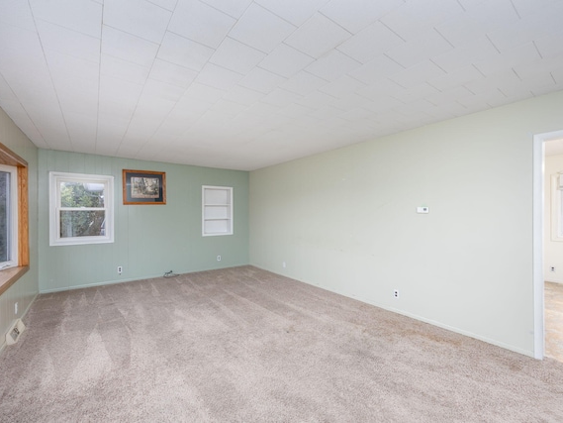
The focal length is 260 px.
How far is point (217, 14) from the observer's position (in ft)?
4.61

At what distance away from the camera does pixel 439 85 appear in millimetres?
2334

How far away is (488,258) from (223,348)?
2.96m

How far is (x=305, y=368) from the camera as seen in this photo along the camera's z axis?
234 cm

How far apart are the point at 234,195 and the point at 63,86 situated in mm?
4543

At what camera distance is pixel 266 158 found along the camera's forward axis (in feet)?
17.4

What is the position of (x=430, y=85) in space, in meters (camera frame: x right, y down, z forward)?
(1.29, -1.09, 2.33)

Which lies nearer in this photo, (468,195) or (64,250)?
(468,195)

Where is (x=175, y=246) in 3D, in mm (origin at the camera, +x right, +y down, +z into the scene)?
(-2334, 760, 5674)

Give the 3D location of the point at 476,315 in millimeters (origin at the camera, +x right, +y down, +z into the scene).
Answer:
(2134, 1141, 2974)

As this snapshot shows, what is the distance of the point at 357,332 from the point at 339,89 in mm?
2602

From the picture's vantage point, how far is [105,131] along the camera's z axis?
341 centimetres

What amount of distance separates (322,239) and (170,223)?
3249mm

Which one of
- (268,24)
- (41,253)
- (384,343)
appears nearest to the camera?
(268,24)

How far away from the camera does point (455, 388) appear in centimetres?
211

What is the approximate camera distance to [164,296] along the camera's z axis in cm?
424

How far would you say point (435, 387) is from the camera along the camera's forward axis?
2.12 metres

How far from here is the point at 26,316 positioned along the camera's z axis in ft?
10.9

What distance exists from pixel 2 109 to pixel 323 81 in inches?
127

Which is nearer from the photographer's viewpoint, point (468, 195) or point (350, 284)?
point (468, 195)

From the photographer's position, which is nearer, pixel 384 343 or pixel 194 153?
pixel 384 343

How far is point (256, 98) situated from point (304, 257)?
343cm

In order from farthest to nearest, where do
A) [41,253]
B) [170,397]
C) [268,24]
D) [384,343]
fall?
1. [41,253]
2. [384,343]
3. [170,397]
4. [268,24]
